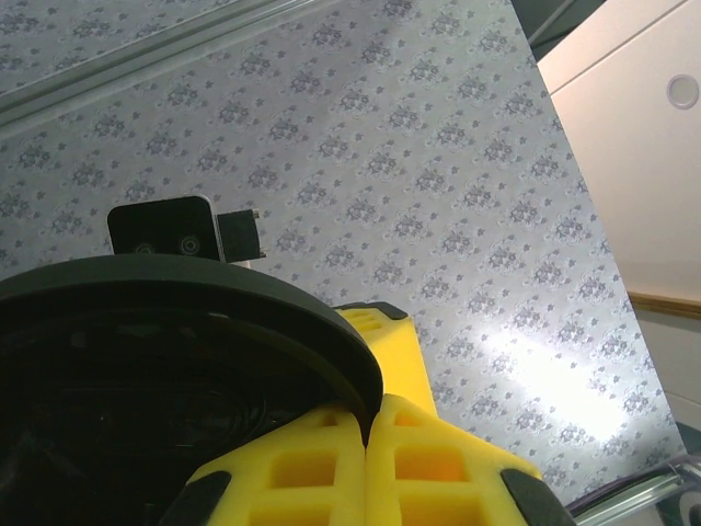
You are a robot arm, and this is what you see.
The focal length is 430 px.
[INFO] depth at the point at <87, 296>: 65 mm
[INFO] lens-to-point at <446, 475> distance: 70 mm
[INFO] distant one of the point at <383, 41>, the point at <26, 342>: the point at <383, 41>
[INFO] the point at <390, 468> distance to camera: 65 mm
[INFO] the point at <252, 445> vs the point at <554, 41> farther: the point at <554, 41>
[INFO] the point at <87, 296> distance from the point at <383, 41>: 764 mm
